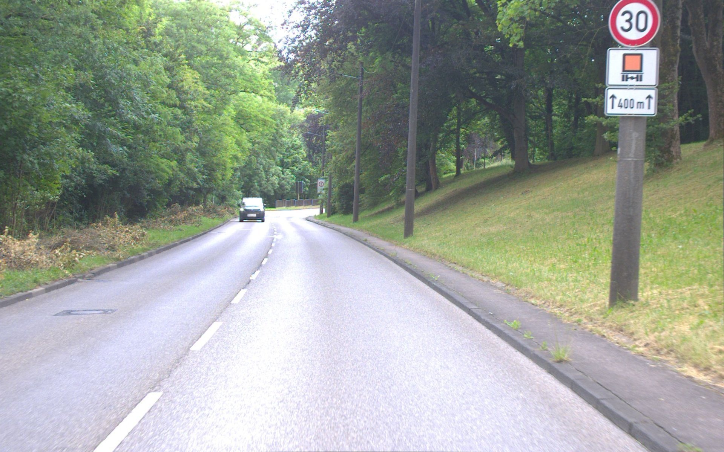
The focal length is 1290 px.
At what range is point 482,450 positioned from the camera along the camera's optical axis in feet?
26.0

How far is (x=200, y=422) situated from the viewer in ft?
29.3

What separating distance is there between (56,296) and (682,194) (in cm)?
1492

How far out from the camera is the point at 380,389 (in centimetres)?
1051

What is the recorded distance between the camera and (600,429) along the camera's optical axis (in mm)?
8559

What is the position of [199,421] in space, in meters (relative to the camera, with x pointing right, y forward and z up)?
(-1.11, 8.96, -1.38)

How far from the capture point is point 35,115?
3128 cm

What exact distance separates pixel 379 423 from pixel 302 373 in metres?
2.79

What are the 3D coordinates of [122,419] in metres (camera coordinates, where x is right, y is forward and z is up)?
(-1.65, 9.02, -1.38)

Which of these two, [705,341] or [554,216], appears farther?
[554,216]

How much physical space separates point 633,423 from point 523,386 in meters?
2.27

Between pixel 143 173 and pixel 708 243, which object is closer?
pixel 708 243

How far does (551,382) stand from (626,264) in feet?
31.7

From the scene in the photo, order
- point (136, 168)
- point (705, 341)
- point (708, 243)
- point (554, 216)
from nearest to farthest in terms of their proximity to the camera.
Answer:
point (705, 341) → point (708, 243) → point (554, 216) → point (136, 168)

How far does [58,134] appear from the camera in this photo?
3233 cm

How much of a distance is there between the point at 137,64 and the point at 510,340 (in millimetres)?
39238

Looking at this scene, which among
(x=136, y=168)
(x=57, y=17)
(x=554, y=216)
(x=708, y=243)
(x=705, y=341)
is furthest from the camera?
(x=136, y=168)

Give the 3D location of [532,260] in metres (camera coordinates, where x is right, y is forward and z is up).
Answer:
(3.33, 24.90, -0.74)

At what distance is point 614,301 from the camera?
53.0ft

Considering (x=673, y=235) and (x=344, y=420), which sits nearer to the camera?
(x=344, y=420)

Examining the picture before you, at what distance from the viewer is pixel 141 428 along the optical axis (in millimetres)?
8736

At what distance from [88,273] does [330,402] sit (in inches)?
649

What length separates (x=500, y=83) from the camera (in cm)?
6188
